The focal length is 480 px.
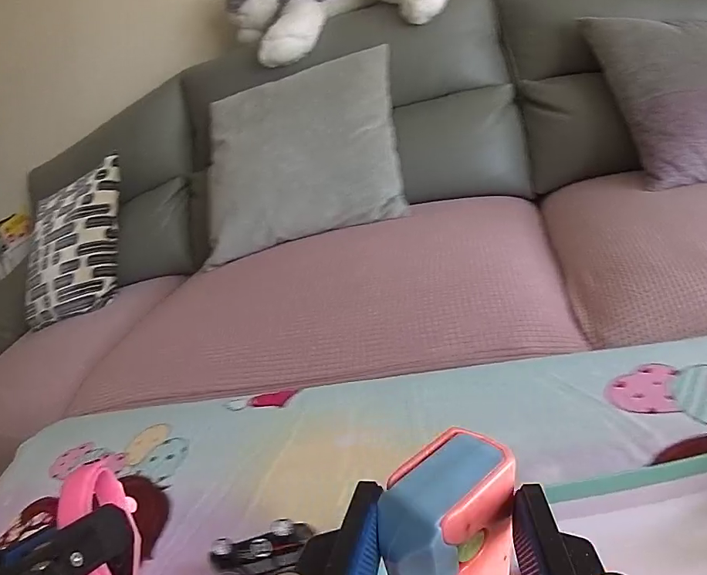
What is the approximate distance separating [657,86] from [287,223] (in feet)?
2.305

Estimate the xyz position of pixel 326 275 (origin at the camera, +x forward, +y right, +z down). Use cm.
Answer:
(68.5, -4.0, -1.8)

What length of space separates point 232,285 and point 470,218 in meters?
0.408

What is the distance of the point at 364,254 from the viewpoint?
0.710 metres

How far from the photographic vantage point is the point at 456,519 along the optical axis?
0.097 m

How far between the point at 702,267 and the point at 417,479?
479 millimetres

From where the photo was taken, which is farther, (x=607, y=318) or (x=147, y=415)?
(x=147, y=415)

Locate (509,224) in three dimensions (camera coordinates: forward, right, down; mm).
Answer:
(720, 242, -104)

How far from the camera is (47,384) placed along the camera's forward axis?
785mm

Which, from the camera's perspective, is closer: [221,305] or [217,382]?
[217,382]

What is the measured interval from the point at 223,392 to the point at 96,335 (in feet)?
1.858

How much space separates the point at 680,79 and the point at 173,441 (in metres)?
0.926

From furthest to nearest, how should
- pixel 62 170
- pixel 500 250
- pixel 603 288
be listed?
pixel 62 170 → pixel 500 250 → pixel 603 288

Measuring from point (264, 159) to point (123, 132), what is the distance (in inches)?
23.60

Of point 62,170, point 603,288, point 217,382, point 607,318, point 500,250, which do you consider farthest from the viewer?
point 62,170

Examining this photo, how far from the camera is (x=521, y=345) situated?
1.428 ft

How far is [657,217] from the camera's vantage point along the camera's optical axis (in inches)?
21.77

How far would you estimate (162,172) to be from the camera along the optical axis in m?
1.172

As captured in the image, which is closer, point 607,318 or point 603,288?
point 607,318

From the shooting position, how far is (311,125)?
87.4cm

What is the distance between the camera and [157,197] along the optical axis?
3.798 feet

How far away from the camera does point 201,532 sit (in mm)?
315

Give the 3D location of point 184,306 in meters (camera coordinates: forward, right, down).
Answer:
(0.793, -0.295, 0.023)
